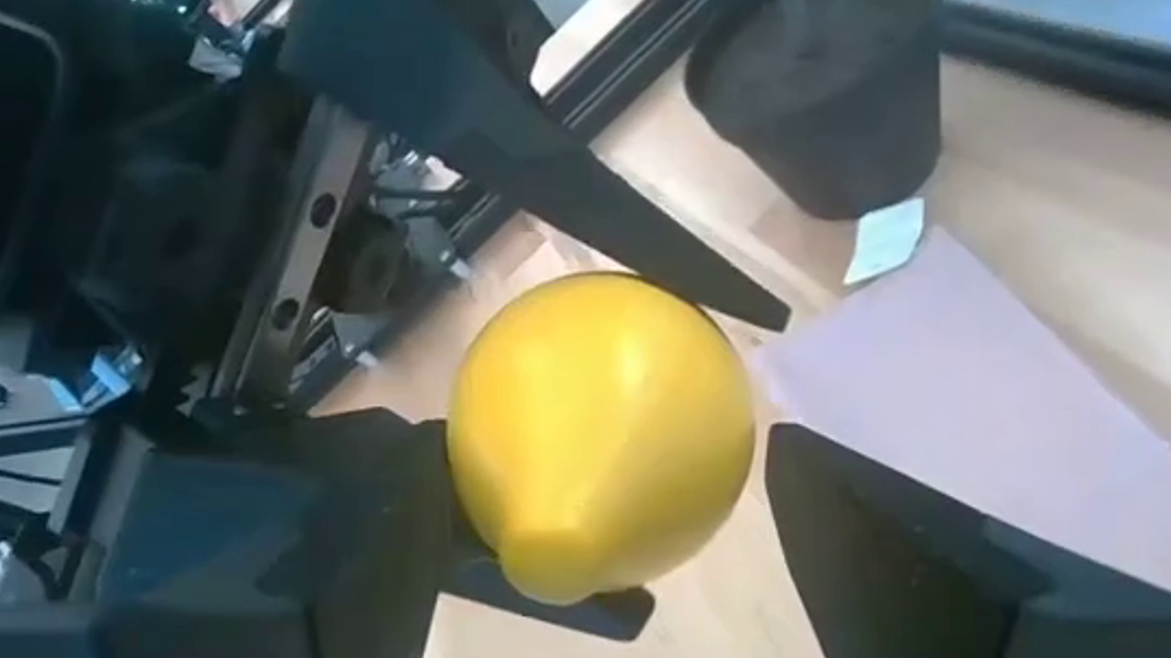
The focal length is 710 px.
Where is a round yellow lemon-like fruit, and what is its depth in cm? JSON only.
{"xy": [604, 425], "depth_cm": 8.6}
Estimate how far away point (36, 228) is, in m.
0.109
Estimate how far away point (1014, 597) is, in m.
0.060
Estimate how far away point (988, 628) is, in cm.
6.2
